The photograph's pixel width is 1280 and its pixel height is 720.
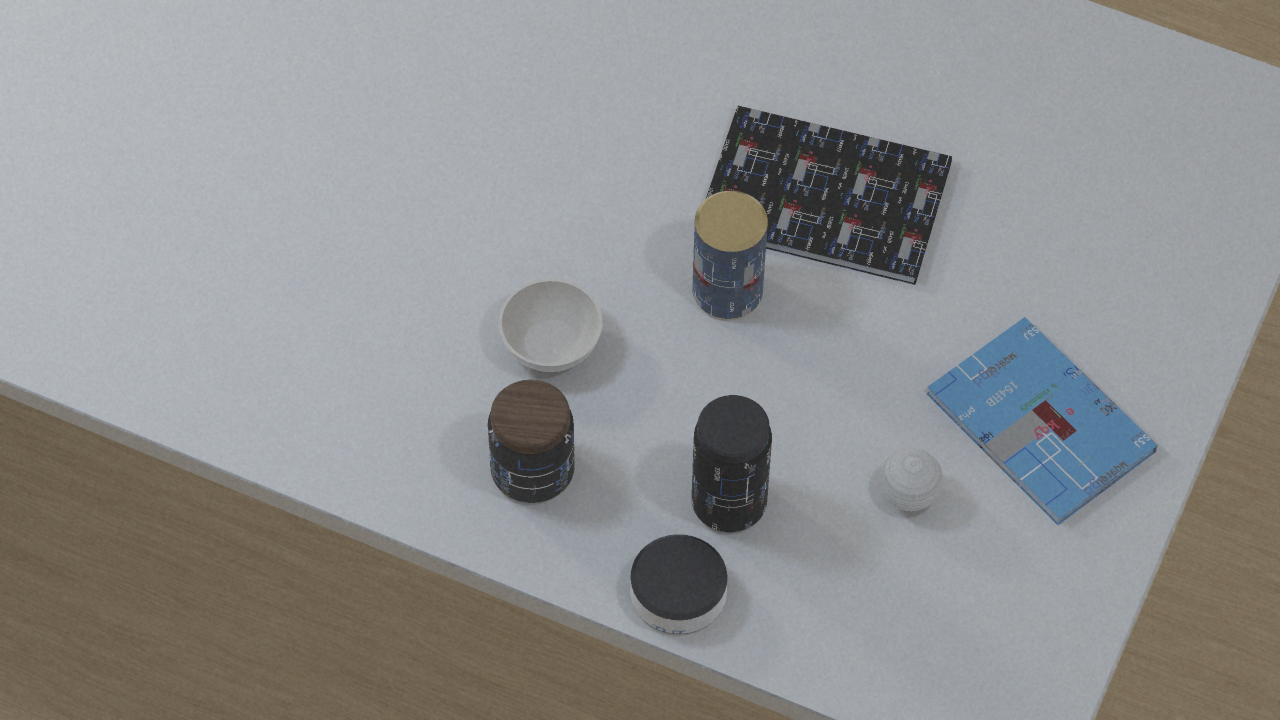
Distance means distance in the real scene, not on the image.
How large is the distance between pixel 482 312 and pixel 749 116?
0.332 m

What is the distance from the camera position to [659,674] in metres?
3.699

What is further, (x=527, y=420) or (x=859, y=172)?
(x=859, y=172)

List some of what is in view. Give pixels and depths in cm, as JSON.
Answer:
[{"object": "can", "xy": [678, 584], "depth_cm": 296.2}]

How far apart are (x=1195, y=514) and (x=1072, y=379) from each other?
2.492ft

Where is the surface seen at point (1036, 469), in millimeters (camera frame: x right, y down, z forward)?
(357, 99, 3051)

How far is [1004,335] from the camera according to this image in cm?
312.6

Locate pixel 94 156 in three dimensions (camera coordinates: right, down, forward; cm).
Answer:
(-52.2, -19.5, 324.2)

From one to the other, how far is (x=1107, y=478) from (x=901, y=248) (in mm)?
304

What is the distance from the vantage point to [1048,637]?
2976 mm

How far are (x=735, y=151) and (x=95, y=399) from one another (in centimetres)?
64.8

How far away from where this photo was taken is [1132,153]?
10.666 feet

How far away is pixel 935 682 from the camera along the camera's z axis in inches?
116.21

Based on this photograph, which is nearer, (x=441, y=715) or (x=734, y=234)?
(x=734, y=234)

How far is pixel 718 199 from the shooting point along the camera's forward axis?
307.2 centimetres

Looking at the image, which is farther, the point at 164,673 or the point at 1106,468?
the point at 164,673

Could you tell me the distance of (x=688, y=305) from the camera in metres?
3.157

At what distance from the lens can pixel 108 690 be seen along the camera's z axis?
3685 mm
